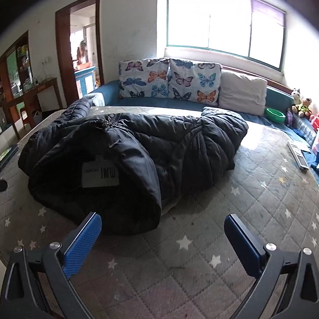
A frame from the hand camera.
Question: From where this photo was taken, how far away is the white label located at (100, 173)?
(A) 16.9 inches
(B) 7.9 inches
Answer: B

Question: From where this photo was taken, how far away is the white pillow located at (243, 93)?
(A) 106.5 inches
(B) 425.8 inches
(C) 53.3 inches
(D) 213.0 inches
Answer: C

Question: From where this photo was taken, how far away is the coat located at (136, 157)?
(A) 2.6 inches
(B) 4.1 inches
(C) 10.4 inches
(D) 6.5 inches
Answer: D

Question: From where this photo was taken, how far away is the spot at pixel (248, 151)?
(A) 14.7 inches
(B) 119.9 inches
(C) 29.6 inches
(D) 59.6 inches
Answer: A

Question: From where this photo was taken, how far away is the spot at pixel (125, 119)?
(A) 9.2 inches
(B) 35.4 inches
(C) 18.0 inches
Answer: A

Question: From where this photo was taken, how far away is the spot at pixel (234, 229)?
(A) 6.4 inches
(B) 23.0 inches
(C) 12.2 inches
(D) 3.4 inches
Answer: D

